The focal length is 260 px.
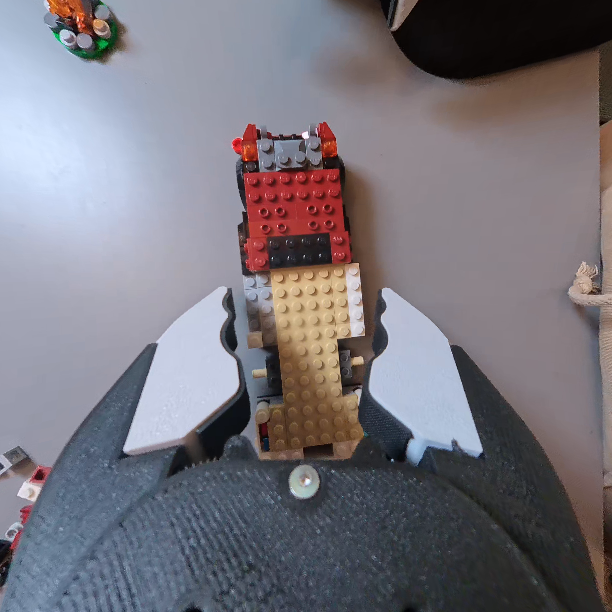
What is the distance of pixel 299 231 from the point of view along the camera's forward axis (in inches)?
5.20

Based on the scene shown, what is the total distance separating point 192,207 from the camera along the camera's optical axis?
0.15m

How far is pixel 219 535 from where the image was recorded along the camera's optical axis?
4.3 centimetres

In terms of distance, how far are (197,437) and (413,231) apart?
16.0 centimetres

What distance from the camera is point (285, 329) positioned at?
0.14 meters

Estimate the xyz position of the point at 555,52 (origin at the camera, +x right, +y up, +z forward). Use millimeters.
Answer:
(160, 162, 164)

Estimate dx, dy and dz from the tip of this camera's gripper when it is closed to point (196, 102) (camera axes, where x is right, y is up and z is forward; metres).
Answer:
(-0.063, 0.110, 0.005)

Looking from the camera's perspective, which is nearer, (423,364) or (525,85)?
(423,364)

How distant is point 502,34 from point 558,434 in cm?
25.3

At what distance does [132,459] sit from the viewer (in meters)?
0.06

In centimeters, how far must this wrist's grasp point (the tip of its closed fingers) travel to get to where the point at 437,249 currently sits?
9.2

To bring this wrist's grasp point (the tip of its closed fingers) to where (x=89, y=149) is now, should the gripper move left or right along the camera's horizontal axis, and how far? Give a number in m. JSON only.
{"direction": "left", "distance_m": 0.121}

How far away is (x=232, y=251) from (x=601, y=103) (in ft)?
0.91

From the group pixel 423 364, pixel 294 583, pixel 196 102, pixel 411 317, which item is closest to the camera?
pixel 294 583

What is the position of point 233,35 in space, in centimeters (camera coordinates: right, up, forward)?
(-4.3, 15.9, 15.1)

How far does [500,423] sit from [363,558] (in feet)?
0.16

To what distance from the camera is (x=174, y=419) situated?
0.07 m

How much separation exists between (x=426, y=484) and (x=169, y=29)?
23.9 centimetres

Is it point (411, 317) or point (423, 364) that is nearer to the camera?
point (423, 364)

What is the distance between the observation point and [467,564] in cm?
4.0

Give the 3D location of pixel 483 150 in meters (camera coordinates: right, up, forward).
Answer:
(0.116, 0.101, 0.168)

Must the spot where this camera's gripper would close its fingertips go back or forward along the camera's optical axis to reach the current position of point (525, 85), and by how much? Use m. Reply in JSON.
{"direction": "forward", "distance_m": 0.025}

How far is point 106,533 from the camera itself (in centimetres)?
4.3

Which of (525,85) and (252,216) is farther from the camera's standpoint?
(525,85)

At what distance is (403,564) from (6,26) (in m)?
0.28

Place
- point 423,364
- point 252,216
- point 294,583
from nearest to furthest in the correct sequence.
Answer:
point 294,583
point 423,364
point 252,216

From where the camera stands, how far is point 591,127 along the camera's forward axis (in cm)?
17.4
